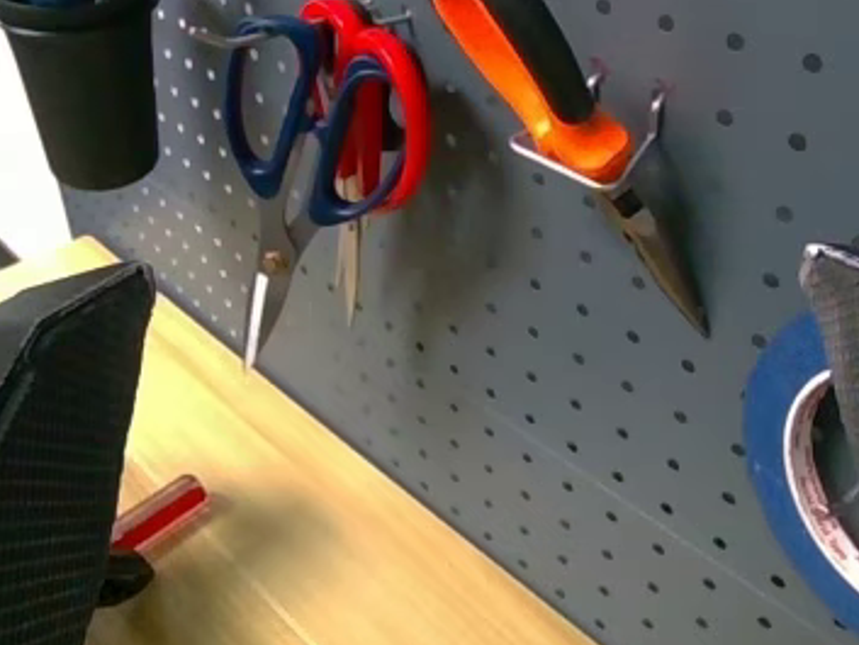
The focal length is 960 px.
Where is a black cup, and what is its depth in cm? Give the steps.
Location: (83, 57)
Edge pixels: (25, 82), (149, 34)
Span in pixels = sqrt((149 - 25)**2 + (82 - 34)**2) = 133 px
Real span ~ 6.7 cm
Distance = focal length * real span / span in pixels = 960 * 6.7 / 133 = 48.4 cm
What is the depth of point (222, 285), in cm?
65.2
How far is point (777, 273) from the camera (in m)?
0.293
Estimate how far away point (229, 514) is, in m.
0.557
